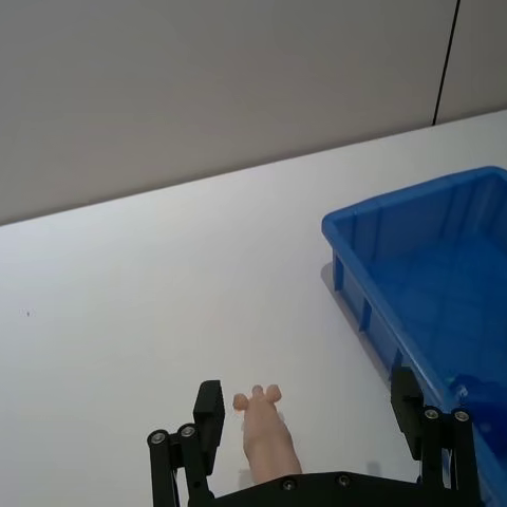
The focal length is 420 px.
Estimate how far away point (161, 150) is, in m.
0.45
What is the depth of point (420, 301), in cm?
35.0
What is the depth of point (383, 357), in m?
0.31
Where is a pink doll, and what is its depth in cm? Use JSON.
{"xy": [269, 442], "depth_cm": 23.0}
